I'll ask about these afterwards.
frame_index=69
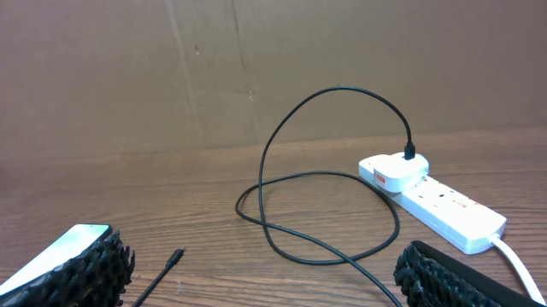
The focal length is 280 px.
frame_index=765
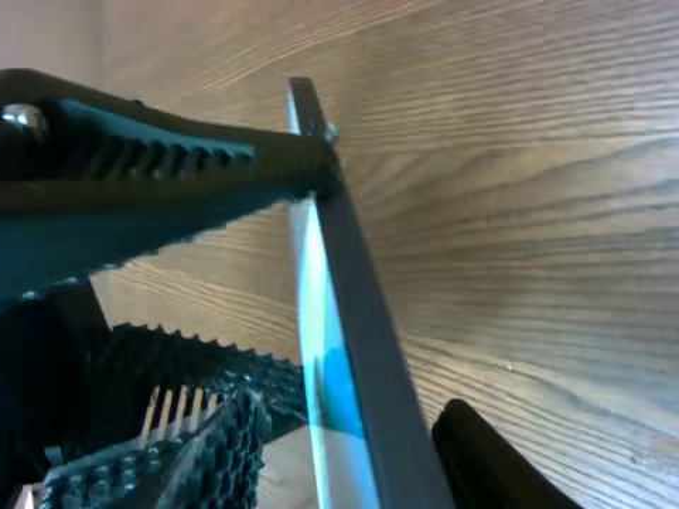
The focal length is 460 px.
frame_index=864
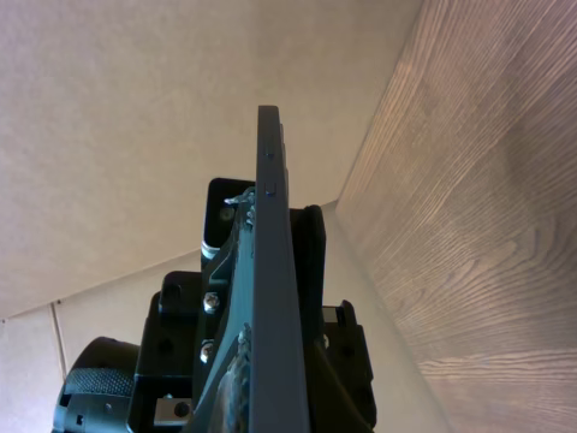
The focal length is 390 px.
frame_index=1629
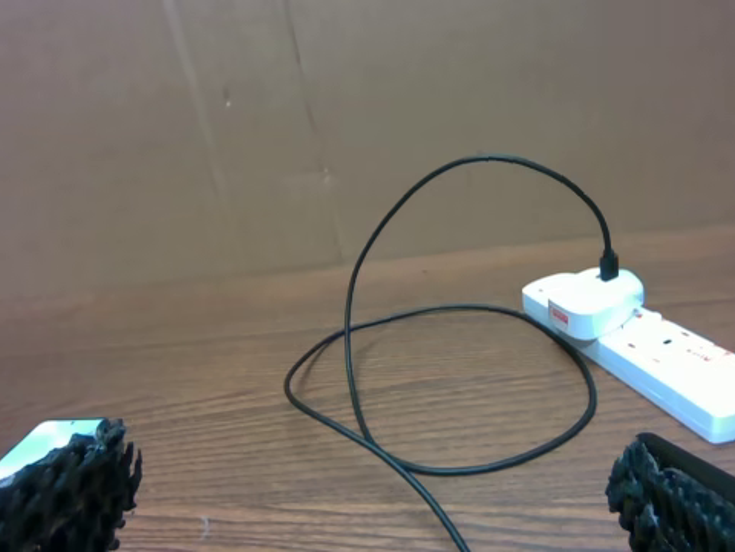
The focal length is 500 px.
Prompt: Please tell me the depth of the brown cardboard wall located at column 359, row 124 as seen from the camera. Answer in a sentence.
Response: Along the camera's viewing axis, the brown cardboard wall located at column 359, row 124 is 0.587m out.

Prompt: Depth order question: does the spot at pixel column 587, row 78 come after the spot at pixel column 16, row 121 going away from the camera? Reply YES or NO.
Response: NO

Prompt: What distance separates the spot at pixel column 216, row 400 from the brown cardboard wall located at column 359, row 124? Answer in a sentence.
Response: From the spot at pixel column 216, row 400 to the brown cardboard wall located at column 359, row 124 it is 0.345m.

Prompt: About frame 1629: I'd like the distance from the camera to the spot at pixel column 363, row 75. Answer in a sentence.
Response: Along the camera's viewing axis, the spot at pixel column 363, row 75 is 0.562m out.

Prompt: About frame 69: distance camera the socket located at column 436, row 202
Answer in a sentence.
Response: The distance from the camera to the socket located at column 436, row 202 comes out to 0.342m.

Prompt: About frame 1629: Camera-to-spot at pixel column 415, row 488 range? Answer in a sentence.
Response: Seen from the camera, the spot at pixel column 415, row 488 lies at a depth of 0.297m.

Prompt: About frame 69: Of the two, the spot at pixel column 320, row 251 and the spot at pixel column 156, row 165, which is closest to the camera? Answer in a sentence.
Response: Looking at the spot at pixel column 320, row 251 and the spot at pixel column 156, row 165, the camera sits closer to the spot at pixel column 320, row 251.

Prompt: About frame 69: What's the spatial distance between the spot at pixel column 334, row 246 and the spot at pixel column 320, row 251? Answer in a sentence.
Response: The Euclidean distance from the spot at pixel column 334, row 246 to the spot at pixel column 320, row 251 measures 0.019m.

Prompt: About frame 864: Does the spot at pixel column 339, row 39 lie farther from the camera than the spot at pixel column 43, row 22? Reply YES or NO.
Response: YES

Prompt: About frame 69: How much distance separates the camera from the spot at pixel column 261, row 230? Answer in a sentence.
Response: The spot at pixel column 261, row 230 lies at roughly 0.383m from the camera.

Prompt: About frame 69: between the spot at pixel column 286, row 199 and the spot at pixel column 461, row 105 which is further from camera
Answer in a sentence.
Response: As for the spot at pixel column 286, row 199 and the spot at pixel column 461, row 105, the farther away is the spot at pixel column 461, row 105.

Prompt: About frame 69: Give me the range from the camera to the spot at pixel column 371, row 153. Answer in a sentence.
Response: Seen from the camera, the spot at pixel column 371, row 153 lies at a depth of 0.534m.

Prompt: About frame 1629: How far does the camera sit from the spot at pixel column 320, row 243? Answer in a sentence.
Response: The photo places the spot at pixel column 320, row 243 at a depth of 0.659m.

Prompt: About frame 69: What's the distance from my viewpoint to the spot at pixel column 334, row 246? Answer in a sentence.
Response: Measured from the camera, the spot at pixel column 334, row 246 is 0.339m away.

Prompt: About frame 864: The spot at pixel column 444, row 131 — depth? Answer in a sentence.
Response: The scene depth at the spot at pixel column 444, row 131 is 0.458m.

